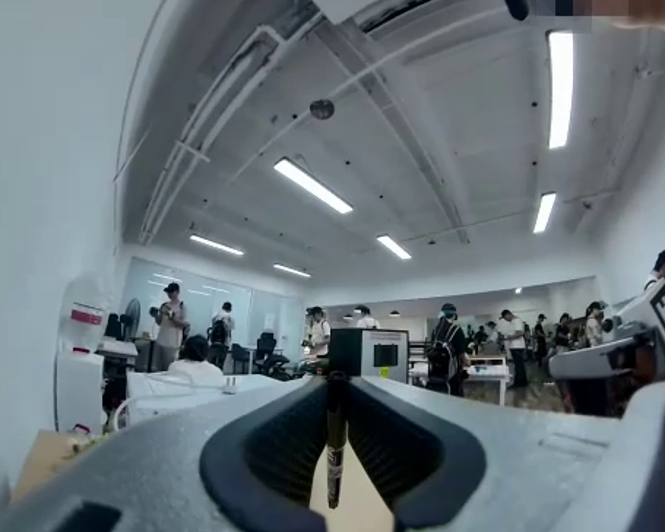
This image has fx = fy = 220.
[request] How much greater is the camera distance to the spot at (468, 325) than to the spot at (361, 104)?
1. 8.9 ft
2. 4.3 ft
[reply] 1.
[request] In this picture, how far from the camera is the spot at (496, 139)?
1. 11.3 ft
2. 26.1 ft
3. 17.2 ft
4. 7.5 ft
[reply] 4.
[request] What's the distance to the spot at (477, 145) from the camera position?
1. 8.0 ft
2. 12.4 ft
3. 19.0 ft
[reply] 1.
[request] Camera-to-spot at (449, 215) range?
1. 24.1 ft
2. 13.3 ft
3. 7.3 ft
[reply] 2.
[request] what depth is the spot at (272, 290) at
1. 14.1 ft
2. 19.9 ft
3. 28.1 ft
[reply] 2.
